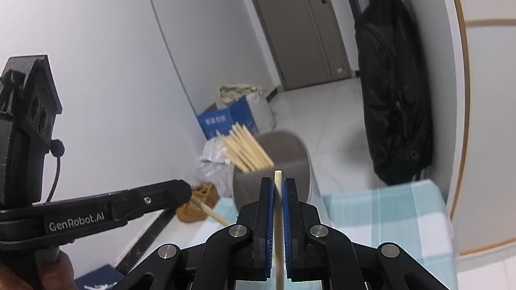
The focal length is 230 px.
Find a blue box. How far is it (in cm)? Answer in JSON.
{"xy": [221, 119], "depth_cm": 145.8}
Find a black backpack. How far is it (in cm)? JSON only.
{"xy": [395, 82], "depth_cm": 40.0}
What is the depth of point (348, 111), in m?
1.722
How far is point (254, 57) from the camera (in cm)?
241.4
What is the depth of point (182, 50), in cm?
145.4
